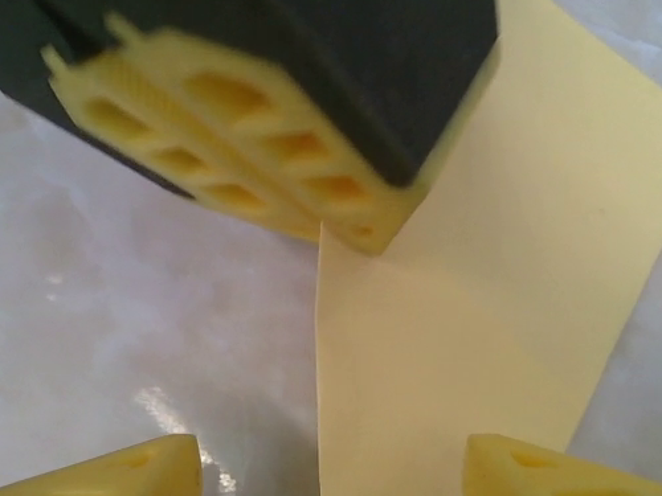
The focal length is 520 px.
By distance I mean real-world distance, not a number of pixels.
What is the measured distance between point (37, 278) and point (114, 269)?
1.8cm

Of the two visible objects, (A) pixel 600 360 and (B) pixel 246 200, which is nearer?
(B) pixel 246 200

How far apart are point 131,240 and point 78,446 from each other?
5.1 centimetres

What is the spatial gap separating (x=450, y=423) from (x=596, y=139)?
11.0 centimetres

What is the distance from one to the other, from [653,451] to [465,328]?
0.056 meters

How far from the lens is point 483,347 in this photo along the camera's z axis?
0.442 feet

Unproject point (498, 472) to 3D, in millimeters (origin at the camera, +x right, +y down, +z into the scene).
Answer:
(25, 33, 75)

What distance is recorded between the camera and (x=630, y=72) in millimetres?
191

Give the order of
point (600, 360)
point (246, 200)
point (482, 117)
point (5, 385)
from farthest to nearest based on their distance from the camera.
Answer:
point (482, 117) → point (600, 360) → point (5, 385) → point (246, 200)

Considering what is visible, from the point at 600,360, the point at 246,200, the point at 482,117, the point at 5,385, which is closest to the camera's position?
the point at 246,200

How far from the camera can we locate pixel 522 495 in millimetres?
67

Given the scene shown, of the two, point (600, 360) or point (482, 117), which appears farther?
point (482, 117)

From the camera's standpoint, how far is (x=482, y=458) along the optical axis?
0.082m

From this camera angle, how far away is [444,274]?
14.1cm

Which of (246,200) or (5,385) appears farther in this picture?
(5,385)

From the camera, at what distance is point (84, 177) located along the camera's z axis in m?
0.141

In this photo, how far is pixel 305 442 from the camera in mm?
118

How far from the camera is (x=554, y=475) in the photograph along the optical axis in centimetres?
7.2

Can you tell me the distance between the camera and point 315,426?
0.393 ft

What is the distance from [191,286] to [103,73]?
7.4cm

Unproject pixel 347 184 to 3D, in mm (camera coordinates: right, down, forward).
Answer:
(2, -9, 78)

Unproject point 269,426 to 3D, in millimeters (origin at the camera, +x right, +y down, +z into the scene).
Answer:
(-14, 41, 118)

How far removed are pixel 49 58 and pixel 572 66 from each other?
177mm
